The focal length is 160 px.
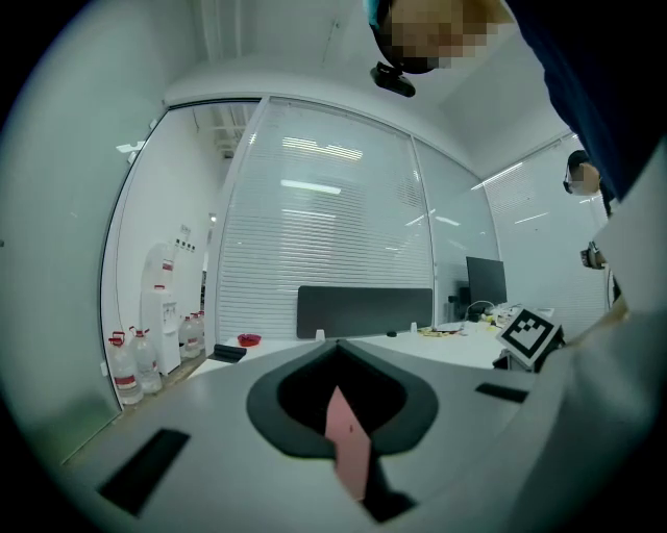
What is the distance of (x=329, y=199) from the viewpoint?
82.2cm

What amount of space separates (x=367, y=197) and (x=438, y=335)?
88.0 cm

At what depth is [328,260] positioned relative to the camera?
0.78 metres

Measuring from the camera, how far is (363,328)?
73.4 cm

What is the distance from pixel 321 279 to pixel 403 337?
1.704ft

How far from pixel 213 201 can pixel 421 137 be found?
10.681 ft

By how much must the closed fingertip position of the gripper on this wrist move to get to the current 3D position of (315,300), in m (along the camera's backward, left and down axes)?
(-0.575, 0.093, 0.105)

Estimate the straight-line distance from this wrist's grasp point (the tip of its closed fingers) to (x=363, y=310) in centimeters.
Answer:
66.9

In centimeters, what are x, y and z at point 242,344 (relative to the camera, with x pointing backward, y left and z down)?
(-53.0, 36.4, 31.4)

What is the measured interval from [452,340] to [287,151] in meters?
1.35

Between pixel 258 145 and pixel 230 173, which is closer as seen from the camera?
pixel 230 173

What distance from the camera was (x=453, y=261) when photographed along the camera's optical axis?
3.424ft

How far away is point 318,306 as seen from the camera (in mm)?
686

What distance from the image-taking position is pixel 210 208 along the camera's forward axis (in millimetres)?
2249

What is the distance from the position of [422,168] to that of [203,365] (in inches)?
68.87

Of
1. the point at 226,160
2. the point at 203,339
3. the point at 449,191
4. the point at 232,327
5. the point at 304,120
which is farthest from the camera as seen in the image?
the point at 226,160

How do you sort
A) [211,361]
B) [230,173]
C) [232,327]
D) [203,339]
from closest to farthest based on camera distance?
[211,361]
[232,327]
[230,173]
[203,339]

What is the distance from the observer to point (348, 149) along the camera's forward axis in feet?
2.99

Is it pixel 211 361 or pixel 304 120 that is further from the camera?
pixel 304 120

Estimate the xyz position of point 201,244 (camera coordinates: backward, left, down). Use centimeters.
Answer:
(-213.6, 219.6, -34.4)

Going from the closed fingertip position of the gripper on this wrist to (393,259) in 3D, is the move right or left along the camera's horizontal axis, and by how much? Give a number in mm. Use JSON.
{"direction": "right", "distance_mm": 337}

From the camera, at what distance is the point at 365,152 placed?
3.106 feet

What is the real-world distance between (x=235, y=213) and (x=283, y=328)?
601 mm

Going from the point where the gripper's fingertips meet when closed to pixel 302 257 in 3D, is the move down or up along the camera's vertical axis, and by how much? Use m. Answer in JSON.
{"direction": "up", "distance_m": 0.088}

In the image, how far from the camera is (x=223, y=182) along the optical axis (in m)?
2.42

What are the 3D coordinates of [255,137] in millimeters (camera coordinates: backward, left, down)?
(-744, 479, -778)

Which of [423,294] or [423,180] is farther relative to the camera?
[423,180]
